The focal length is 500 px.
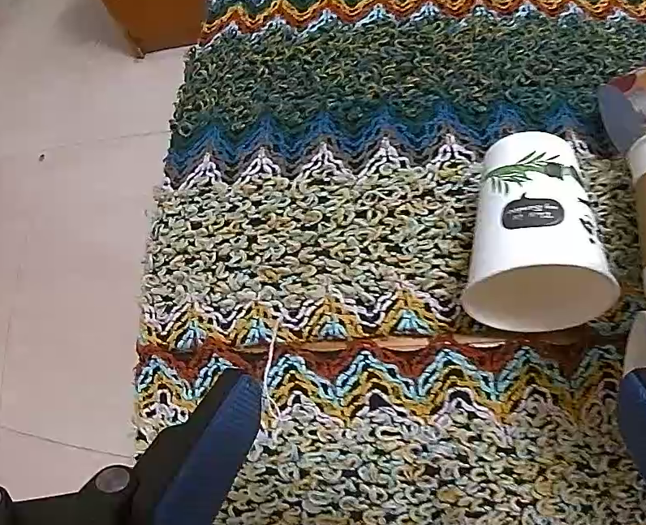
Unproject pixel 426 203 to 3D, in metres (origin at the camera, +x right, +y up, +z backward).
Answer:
(0.060, 0.035, -0.286)

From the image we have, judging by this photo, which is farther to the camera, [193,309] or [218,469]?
[193,309]

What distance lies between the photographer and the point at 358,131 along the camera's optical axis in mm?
313

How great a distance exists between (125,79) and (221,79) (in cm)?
116.6

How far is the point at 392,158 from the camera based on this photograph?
301 mm

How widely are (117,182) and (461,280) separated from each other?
3.687 ft

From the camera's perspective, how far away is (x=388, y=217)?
0.29 meters

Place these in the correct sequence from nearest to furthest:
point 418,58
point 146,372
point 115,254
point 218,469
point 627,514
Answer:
point 218,469 < point 627,514 < point 146,372 < point 418,58 < point 115,254

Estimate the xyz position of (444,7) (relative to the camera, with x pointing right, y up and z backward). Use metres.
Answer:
(0.086, 0.197, -0.341)

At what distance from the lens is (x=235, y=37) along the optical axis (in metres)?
0.36

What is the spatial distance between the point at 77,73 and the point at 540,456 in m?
1.64

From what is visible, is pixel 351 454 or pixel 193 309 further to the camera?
pixel 193 309

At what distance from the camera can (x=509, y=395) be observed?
24.0 centimetres

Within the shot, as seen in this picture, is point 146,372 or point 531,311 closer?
point 531,311

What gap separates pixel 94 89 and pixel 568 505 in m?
1.54

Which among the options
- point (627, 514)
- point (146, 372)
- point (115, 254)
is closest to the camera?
point (627, 514)

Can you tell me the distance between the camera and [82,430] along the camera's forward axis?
99.4cm

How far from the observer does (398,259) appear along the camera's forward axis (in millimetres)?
276

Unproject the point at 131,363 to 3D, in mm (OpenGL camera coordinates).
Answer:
(-422, -217, -1015)

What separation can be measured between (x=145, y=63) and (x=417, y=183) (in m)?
1.30

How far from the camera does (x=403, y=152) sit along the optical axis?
30.1cm

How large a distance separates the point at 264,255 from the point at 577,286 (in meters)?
0.17

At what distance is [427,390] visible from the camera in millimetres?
249
